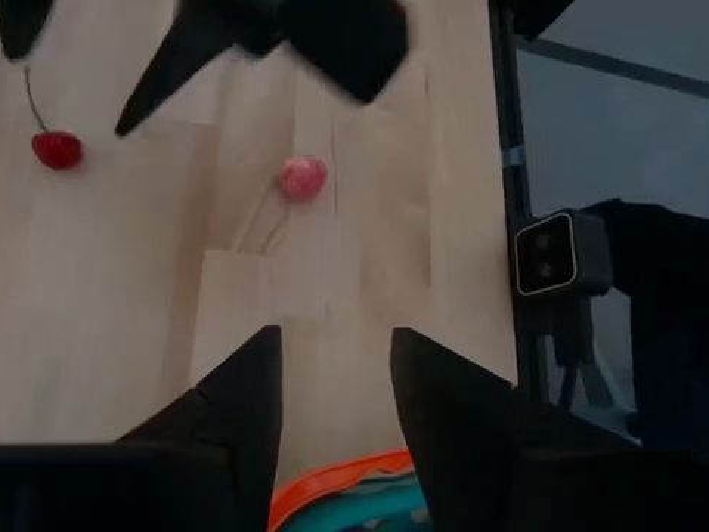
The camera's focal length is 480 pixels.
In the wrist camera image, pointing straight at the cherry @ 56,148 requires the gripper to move up.
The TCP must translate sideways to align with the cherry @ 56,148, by 5.4 inches to the left.
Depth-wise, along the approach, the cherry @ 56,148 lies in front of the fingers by 6.5 inches.
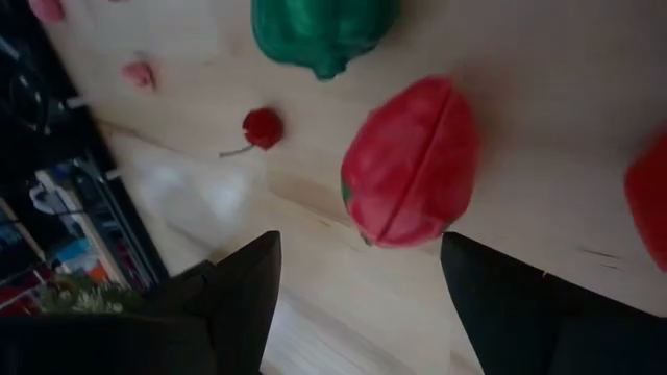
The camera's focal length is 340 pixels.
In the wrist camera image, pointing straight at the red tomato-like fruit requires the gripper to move up.
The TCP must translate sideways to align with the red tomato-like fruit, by 0.5 inches to the right.
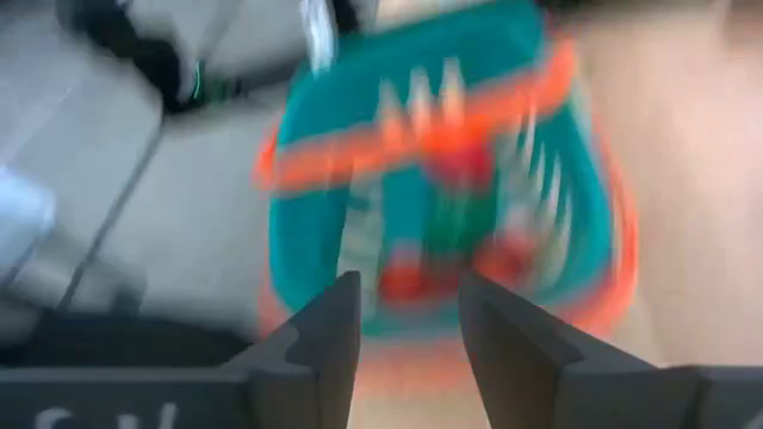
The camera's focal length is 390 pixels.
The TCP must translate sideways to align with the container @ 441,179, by 1.2 inches to the right.
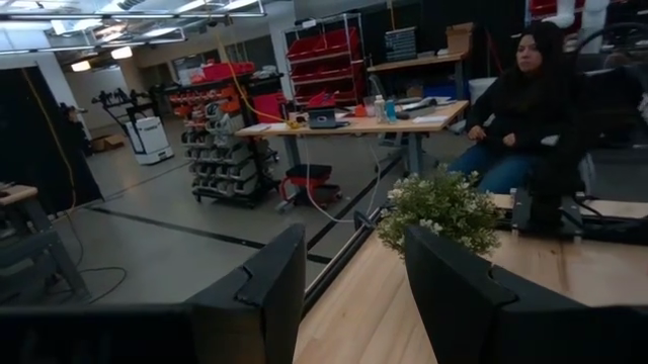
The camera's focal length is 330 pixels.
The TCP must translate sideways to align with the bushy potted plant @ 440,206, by 6.5 inches to the right.
